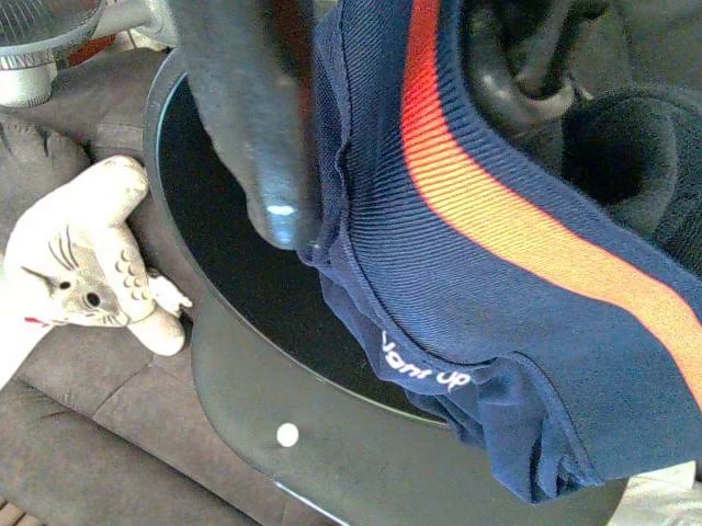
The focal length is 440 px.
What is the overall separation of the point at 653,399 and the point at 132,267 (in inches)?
34.47

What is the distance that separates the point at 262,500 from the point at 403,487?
66.5 cm

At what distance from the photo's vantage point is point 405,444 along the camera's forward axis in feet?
1.21

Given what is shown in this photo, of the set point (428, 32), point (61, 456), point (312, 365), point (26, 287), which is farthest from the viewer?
point (61, 456)

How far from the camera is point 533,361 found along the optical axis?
116 mm

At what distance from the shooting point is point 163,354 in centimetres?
97.6

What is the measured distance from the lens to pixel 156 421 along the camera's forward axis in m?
0.95

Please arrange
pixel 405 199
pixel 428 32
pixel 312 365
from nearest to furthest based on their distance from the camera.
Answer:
1. pixel 428 32
2. pixel 405 199
3. pixel 312 365

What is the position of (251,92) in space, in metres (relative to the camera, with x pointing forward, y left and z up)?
(0.057, 0.013, 0.023)

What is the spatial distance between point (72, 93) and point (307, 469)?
0.77m

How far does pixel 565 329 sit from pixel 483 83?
6.2 centimetres

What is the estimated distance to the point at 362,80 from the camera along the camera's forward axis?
0.261ft

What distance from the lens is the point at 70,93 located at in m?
0.78

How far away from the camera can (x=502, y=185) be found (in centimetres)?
6.7

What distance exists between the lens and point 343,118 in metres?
0.09

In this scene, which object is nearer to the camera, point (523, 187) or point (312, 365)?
point (523, 187)

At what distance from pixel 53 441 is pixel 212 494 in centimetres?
37.0

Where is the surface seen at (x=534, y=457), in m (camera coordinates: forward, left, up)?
(0.192, -0.081, -0.084)

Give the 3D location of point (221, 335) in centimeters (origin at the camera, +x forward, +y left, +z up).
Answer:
(44.1, 13.0, -6.9)

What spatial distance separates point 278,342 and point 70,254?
1.871 ft

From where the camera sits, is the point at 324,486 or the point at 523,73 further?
the point at 324,486

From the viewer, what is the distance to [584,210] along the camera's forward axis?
0.221ft

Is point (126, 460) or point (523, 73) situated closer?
point (523, 73)
